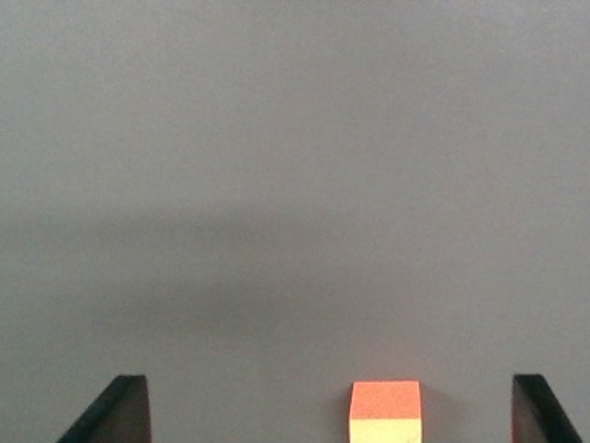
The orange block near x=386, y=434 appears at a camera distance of 526 mm.
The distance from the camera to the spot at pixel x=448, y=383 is 568 mm.
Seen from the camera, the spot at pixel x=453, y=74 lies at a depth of 494 mm.
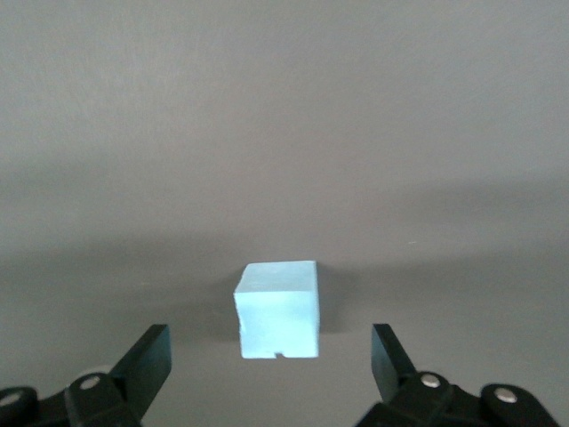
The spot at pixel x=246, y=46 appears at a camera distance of 272 mm.
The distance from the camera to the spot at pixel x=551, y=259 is 301 mm.
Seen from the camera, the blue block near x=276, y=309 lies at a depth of 262 mm.
